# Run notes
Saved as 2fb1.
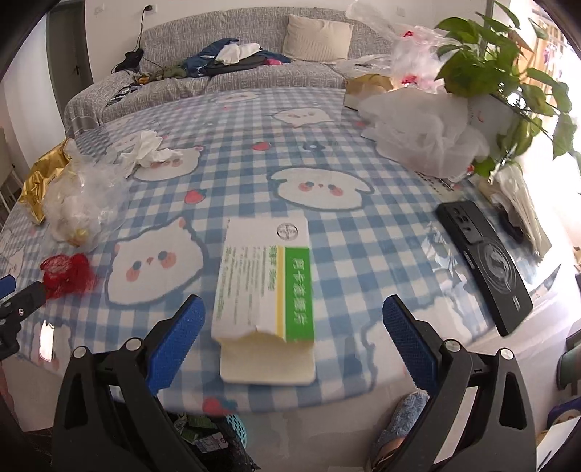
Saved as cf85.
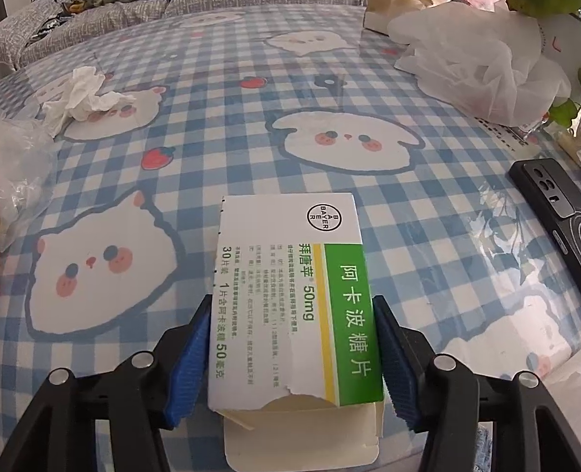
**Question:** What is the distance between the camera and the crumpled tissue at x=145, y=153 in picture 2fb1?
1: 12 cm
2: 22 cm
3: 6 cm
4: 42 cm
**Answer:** 2

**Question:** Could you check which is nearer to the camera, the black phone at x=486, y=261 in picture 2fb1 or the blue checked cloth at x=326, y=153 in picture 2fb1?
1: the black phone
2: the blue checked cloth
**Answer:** 1

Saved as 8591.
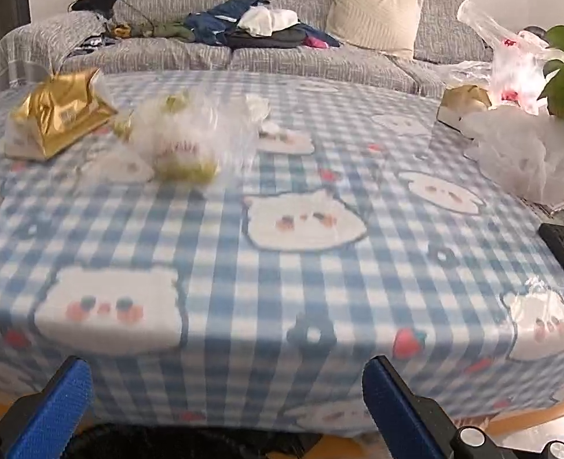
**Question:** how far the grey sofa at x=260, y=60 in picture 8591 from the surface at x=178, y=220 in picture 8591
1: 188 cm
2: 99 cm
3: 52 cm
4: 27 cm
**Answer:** 2

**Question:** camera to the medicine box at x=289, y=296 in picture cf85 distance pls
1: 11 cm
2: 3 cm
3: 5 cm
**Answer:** 1

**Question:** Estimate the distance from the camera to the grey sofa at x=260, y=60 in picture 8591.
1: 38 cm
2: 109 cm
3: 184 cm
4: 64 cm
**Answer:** 2

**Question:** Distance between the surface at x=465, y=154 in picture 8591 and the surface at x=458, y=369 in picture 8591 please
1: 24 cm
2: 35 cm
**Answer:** 2

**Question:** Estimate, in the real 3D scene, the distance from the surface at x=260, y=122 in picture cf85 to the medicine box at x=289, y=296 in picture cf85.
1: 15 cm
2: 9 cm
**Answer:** 1

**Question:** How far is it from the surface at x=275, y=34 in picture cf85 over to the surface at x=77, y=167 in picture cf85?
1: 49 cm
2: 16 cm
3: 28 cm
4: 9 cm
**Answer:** 3

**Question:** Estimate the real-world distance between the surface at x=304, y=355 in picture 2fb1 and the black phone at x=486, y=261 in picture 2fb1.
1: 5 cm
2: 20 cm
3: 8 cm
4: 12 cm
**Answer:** 2

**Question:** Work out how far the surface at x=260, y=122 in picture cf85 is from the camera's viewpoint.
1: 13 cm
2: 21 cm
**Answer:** 2

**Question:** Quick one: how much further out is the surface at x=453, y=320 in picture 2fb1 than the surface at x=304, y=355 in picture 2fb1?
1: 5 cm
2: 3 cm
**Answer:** 2

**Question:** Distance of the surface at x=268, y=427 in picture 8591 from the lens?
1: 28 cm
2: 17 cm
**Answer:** 1

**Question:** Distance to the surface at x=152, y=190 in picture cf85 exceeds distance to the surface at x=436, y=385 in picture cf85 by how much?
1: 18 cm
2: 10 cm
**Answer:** 2

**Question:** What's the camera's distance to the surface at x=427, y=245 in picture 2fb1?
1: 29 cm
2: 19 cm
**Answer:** 2

